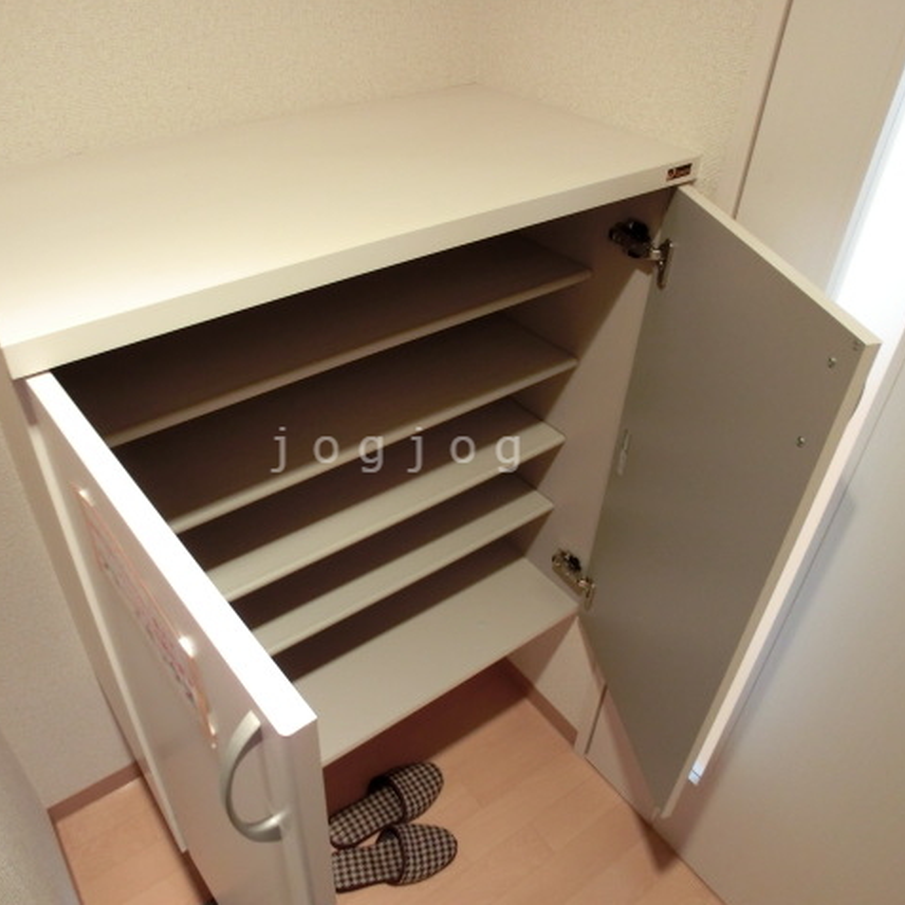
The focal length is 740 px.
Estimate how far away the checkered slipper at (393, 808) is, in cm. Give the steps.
Opposite edges: (329, 827), (443, 776)
Physical size parallel to the image plane: about 25.8 cm
Size in the image = sqrt((443 - 329)^2 + (827 - 776)^2) = 125 px
Distance = focal length * physical size / size in the image = 740 * 25.8 / 125 = 152.7 cm
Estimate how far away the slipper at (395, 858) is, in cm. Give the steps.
Opposite edges: (332, 863), (458, 848)
Physical size parallel to the image plane: about 24.9 cm
Size in the image = sqrt((458 - 332)^2 + (863 - 848)^2) = 127 px
Distance = focal length * physical size / size in the image = 740 * 24.9 / 127 = 145.1 cm
